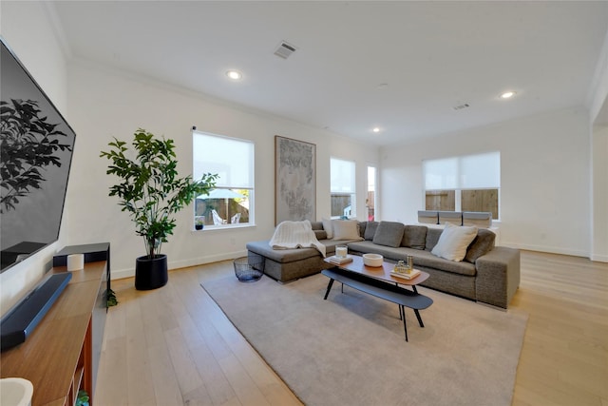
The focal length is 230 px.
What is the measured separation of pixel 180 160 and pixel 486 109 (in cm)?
561

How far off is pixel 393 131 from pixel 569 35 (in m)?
3.43

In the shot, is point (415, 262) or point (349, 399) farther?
point (415, 262)

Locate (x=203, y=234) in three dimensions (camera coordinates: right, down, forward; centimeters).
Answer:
(-171, 54, 385)

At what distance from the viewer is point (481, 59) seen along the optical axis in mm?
2770

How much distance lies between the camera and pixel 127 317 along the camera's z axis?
2.18 metres

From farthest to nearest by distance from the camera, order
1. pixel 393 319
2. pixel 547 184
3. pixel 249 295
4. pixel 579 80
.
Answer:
1. pixel 547 184
2. pixel 579 80
3. pixel 249 295
4. pixel 393 319

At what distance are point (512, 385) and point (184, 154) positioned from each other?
4332 mm

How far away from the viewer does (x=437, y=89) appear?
3.55 metres

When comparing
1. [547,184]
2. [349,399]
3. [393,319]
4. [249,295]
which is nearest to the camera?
[349,399]

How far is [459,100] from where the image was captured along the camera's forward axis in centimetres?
391

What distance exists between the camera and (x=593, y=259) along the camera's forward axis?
12.9 feet

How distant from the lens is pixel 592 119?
3.78 meters

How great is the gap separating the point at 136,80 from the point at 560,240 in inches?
311

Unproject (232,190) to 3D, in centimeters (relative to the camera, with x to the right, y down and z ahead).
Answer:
(-135, -23, 425)

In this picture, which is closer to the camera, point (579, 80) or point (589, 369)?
point (589, 369)

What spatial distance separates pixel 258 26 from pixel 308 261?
2.85 m

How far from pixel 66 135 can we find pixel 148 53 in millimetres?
1617

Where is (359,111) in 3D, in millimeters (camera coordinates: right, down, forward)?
(1108, -1818, 4496)

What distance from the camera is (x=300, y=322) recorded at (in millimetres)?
2072

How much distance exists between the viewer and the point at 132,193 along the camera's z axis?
2.65 m

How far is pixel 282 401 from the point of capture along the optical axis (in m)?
1.31

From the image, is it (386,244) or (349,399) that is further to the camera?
(386,244)
